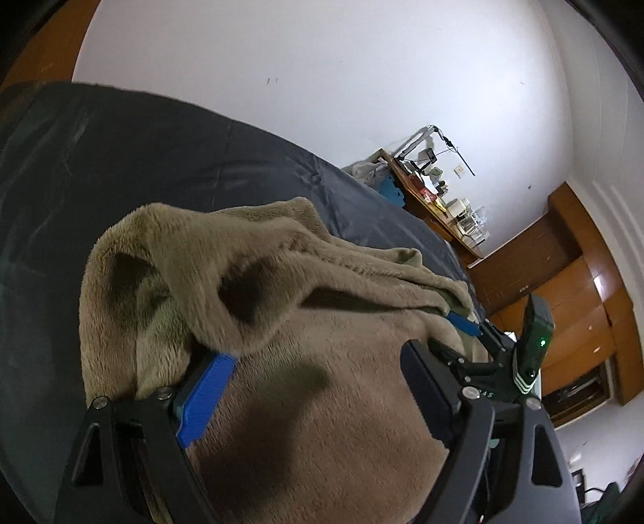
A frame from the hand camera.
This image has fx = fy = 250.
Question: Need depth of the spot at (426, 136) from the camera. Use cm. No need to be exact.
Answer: 143 cm.

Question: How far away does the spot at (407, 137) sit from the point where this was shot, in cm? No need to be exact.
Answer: 145 cm.

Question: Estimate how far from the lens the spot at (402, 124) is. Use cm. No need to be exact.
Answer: 135 cm.

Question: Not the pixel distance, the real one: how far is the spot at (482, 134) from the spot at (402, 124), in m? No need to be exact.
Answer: 0.77 m.

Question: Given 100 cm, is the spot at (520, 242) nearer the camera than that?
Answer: No.

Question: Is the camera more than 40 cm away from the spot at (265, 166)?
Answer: No.

